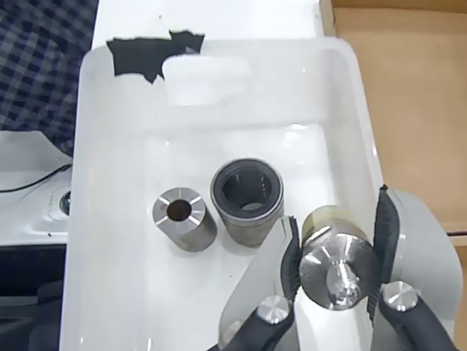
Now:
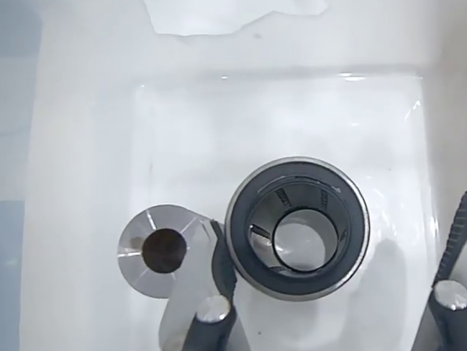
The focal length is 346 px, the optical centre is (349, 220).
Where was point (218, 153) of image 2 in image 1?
[201, 173]
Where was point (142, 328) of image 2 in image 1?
[152, 278]
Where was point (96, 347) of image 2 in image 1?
[120, 292]
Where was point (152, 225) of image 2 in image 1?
[171, 198]
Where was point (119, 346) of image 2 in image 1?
[136, 291]
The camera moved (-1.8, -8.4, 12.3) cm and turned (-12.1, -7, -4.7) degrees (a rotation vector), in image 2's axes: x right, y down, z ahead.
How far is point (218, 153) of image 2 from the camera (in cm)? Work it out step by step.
Match in image 1: (201, 173)
Lens distortion: small
Without the rotation = (201, 173) rotated by (12.1, 7, 4.7) degrees = (250, 88)
Disparity in y = 88 - 153 = -65 px
Pixels from centre = 88 - 220 = -132 px
Depth = (focal length * move down - pixels from centre * move ahead) / disparity = (346 * (-8.4) - (-132) * 12.3) / (-65) = (-2906.4 - (-1623.6)) / (-65) = -1282.8 / (-65) = 19.7 cm
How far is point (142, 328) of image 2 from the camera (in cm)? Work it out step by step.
Match in image 1: (152, 278)
Lens distortion: small
Without the rotation = (152, 278) rotated by (12.1, 7, 4.7) degrees = (205, 190)
Disparity in y = 190 - 328 = -138 px
Pixels from centre = 190 - 220 = -30 px
Depth = (focal length * move down - pixels from centre * move ahead) / disparity = (346 * (-8.4) - (-30) * 12.3) / (-138) = (-2906.4 - (-369)) / (-138) = -2537.4 / (-138) = 18.4 cm
